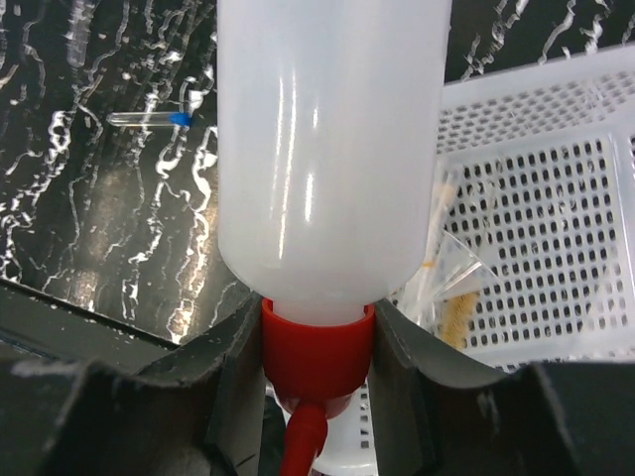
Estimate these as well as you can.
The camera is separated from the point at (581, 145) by 33.9cm.
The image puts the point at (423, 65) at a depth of 8.1cm.
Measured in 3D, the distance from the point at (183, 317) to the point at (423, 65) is 39.3cm.
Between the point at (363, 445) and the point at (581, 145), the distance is 35.0cm.
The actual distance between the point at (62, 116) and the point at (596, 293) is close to 56.4cm.
